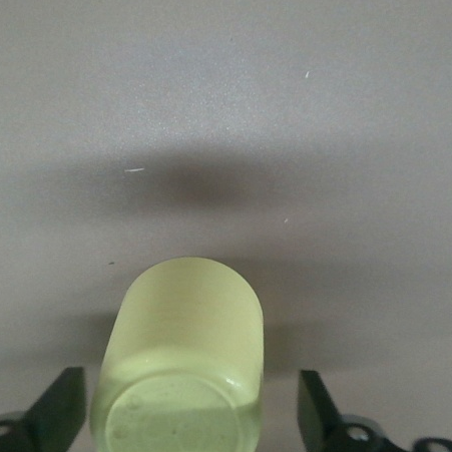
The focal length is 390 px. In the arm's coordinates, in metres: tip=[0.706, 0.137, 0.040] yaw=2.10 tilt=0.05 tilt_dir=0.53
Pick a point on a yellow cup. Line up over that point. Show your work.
Yellow cup: pixel (182, 374)
Where the gripper would land: (195, 381)
Gap right in the image ~ -0.001 m
Gap up in the image ~ 0.025 m
Image right, in the arm's axes = (cos(yaw), sin(yaw)) = (cos(2.10), sin(2.10)) = (-0.505, 0.863)
Image up, in the arm's axes = (-sin(yaw), cos(yaw)) = (-0.863, -0.505)
Move = gap right * image right + gap up * image up = -0.001 * (-0.505, 0.863) + 0.025 * (-0.863, -0.505) = (-0.021, -0.013) m
Goal = tip + move = (0.706, 0.137) + (-0.021, -0.013) = (0.685, 0.124) m
Length of the move = sqrt((-0.021)**2 + (-0.013)**2) = 0.025 m
Lined up already (within 0.02 m)? 0.025 >= 0.02, so no
